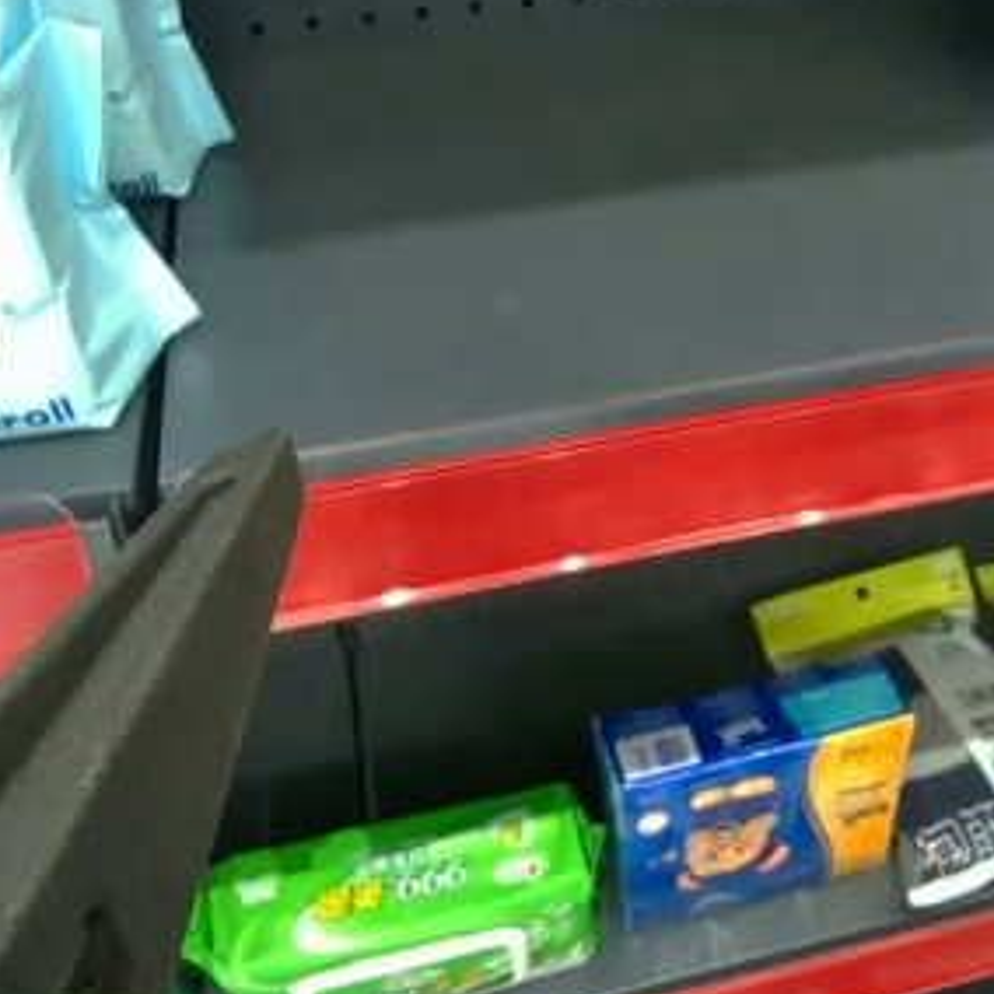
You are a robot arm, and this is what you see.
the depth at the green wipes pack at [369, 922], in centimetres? 56.0 centimetres
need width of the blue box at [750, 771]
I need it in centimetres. 15.9 centimetres
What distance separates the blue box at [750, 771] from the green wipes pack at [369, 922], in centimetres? 20.0 centimetres
